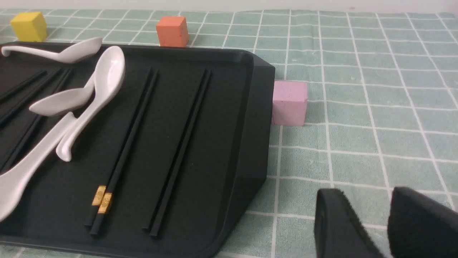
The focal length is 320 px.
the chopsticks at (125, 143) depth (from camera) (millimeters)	351
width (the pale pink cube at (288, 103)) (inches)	1.4
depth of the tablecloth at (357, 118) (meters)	0.376
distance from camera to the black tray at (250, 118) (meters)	0.332
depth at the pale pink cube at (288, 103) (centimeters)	35.0
